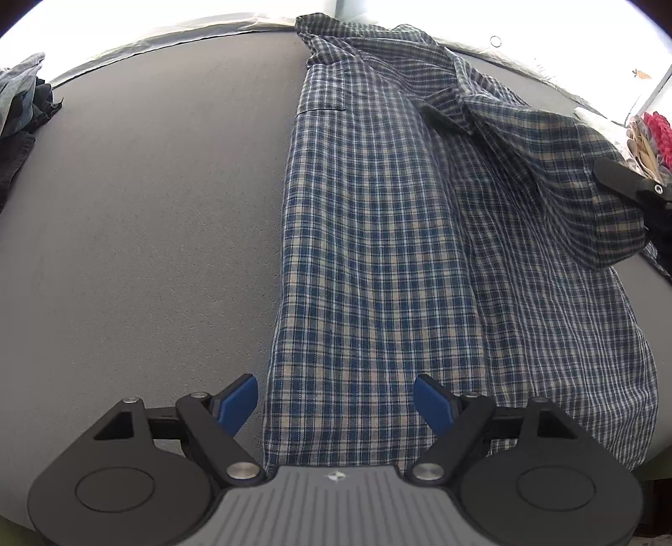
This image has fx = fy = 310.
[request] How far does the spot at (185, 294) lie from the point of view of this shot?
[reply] 20.8 cm
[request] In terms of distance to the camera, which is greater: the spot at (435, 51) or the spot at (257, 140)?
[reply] the spot at (435, 51)
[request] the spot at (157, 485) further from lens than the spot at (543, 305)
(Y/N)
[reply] N
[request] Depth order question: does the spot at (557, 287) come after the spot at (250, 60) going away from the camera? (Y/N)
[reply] N
